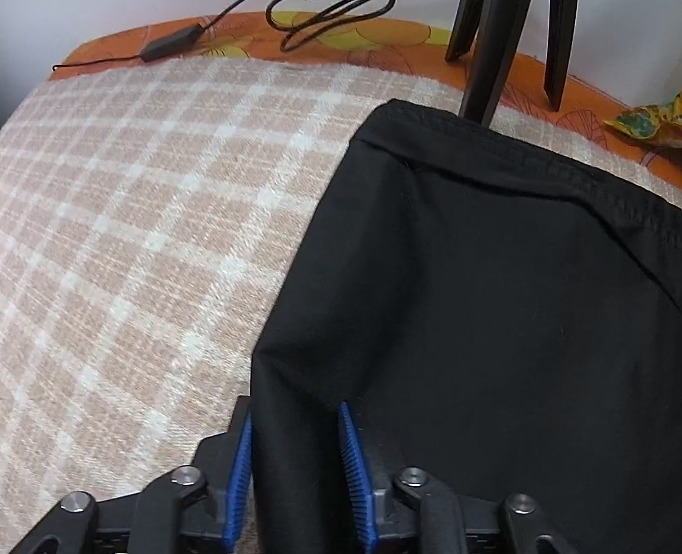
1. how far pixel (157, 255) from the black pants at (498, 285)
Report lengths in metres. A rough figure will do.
Approximately 0.16 metres.
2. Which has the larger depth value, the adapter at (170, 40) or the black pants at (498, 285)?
The adapter is farther.
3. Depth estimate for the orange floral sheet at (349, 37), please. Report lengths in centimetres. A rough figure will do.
It's 24 centimetres away.
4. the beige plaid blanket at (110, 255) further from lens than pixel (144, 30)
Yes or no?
No
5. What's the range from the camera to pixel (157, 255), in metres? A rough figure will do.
Depth: 0.17 metres.
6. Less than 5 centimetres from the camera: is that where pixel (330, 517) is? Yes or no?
No
